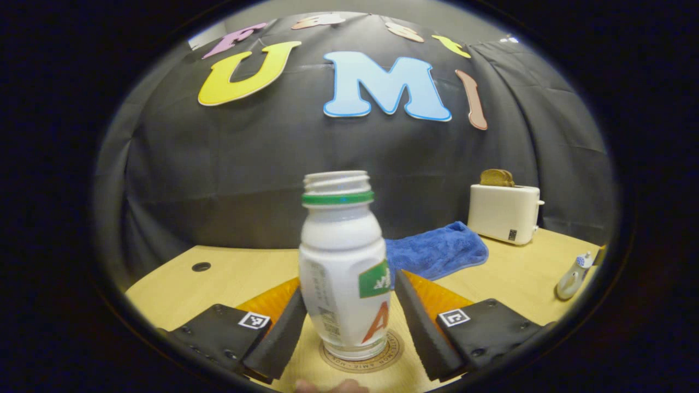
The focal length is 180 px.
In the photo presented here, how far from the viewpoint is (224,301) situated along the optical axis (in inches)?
7.22

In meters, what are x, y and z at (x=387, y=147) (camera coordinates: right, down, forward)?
(0.096, -0.143, 0.399)

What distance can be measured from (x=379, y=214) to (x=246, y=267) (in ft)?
1.187

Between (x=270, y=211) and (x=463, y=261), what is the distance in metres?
0.466

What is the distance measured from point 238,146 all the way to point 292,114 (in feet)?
0.563

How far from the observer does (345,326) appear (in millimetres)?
82

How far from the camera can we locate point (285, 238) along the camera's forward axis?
423mm

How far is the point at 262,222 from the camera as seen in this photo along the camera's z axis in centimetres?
40.7

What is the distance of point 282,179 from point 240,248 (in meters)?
0.276

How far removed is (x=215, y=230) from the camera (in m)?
0.401

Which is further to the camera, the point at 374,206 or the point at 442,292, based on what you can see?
the point at 374,206

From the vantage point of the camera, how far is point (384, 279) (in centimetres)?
8.8

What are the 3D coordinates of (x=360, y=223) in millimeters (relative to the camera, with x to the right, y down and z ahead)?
(6, 14, 88)

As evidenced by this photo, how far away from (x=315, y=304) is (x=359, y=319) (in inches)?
1.19

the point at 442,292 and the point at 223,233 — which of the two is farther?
the point at 223,233

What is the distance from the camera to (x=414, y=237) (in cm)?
39.2

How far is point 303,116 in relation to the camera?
0.373 meters

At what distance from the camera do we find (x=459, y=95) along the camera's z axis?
403 millimetres

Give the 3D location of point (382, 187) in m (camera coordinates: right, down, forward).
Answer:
(0.082, -0.032, 0.415)

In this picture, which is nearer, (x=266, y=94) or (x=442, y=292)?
(x=442, y=292)

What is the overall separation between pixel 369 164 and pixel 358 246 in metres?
0.343

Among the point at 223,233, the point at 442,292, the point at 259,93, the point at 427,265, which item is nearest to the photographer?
the point at 442,292

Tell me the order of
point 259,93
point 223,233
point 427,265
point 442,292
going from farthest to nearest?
point 223,233 > point 259,93 > point 427,265 > point 442,292
